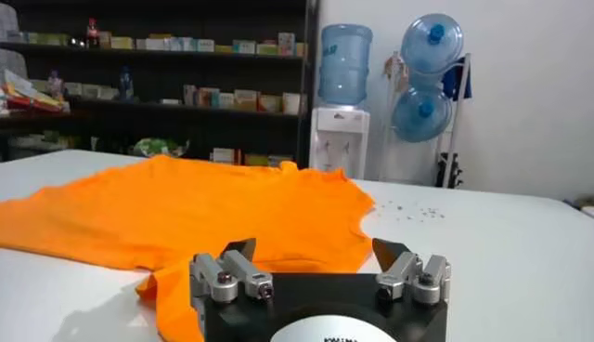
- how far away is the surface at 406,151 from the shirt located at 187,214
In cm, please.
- That's roughly 165.6 centimetres.
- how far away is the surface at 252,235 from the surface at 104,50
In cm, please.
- That's roughly 197.8 centimetres.
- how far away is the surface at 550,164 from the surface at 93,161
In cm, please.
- That's roughly 220.8 centimetres.
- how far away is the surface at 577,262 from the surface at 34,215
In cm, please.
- That's roughly 75.6 centimetres.
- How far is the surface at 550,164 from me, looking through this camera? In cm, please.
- Estimated at 176.7 centimetres.
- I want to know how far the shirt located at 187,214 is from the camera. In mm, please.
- 480 millimetres or so.
